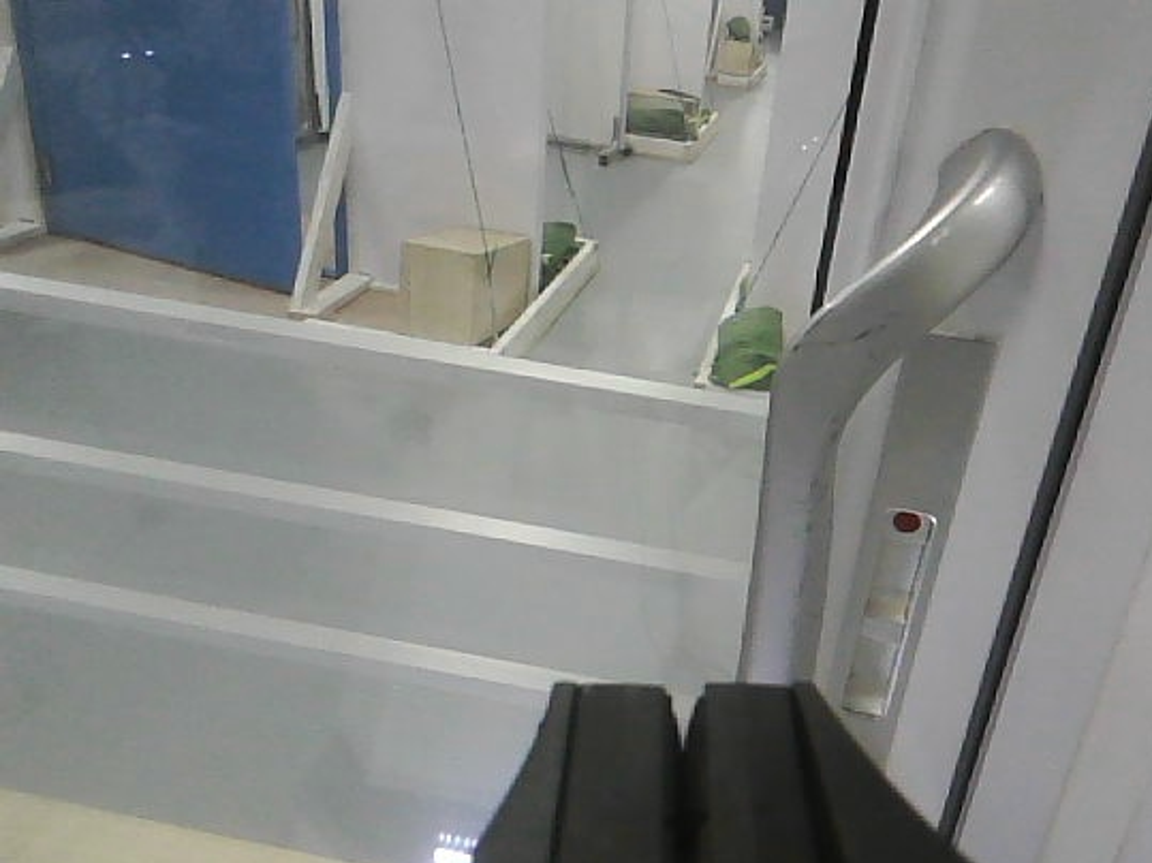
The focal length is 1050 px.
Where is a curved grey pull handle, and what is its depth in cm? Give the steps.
Location: (986, 204)
Opposite edges: (746, 623), (984, 132)
Span in the image = sqrt((984 - 746)**2 + (623 - 132)**2) = 546 px
Actual span ~ 16.1 cm
Depth = focal length * actual span / span in the image = 1050 * 16.1 / 546 = 31.0 cm
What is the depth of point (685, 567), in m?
0.388
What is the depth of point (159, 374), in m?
0.378
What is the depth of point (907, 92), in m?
0.303
